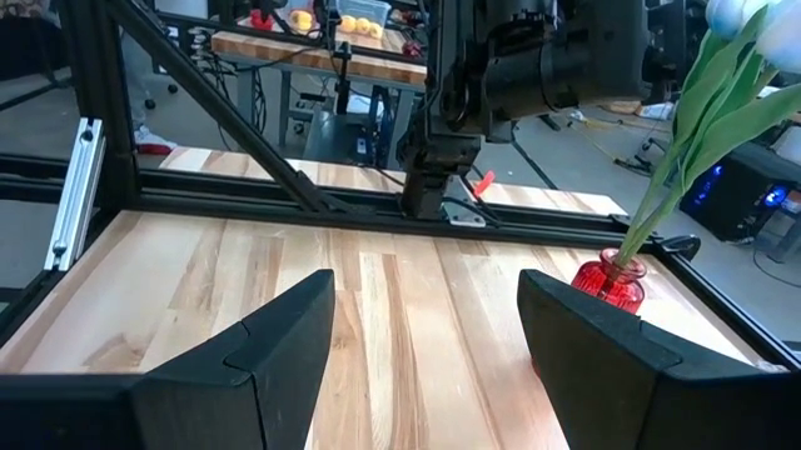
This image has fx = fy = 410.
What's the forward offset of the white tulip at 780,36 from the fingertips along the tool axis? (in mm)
About 135 millimeters, forward only.
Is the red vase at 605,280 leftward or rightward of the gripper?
Should be right.
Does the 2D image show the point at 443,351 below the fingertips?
Yes.
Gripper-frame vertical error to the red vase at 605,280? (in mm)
It's 98 millimeters down in the gripper's frame.
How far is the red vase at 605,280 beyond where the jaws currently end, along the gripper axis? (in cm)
Around 18 centimeters forward.
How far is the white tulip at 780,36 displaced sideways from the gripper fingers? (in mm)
Looks like 187 millimeters right.
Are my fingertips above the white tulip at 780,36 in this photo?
No.
